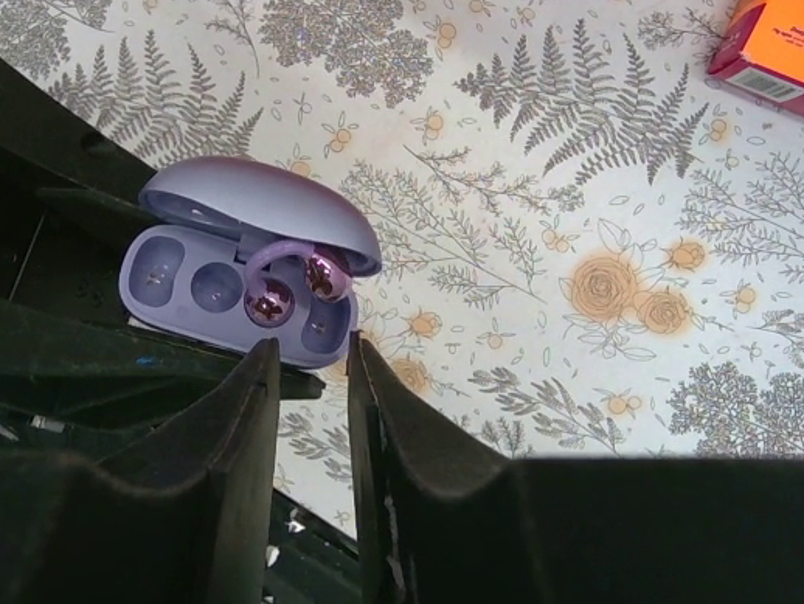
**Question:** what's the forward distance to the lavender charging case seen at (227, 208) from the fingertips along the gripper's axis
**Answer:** About 23 mm, forward only.

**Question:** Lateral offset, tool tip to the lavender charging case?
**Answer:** About 20 mm to the left, I think.

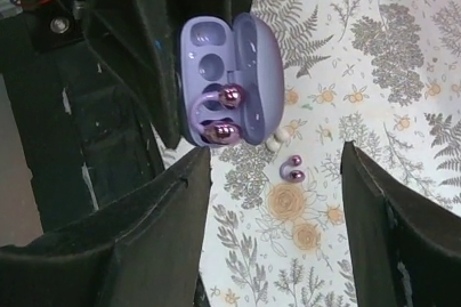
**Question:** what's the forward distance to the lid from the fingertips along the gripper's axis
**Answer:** About 60 mm, forward only.

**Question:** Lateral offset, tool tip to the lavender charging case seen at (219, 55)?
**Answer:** About 28 mm to the left, I think.

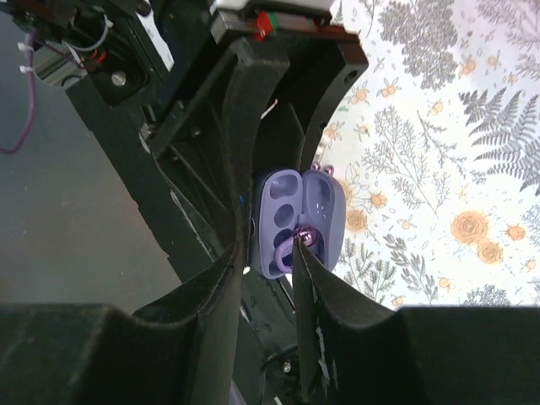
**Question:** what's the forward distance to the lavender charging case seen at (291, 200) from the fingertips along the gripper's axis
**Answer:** About 34 mm, forward only.

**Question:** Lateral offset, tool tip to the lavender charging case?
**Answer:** About 12 mm to the right, I think.

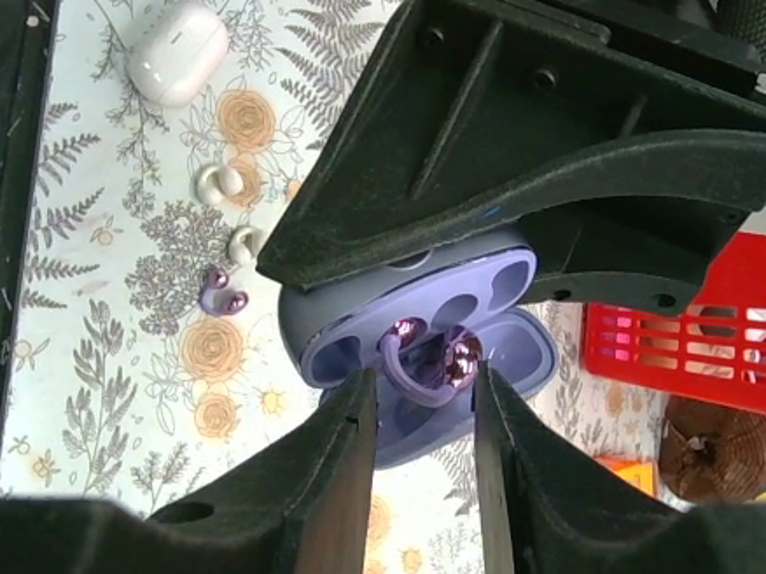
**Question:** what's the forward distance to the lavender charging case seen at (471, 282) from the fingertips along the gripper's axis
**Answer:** About 23 mm, forward only.

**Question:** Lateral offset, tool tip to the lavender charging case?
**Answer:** About 11 mm to the right, I think.

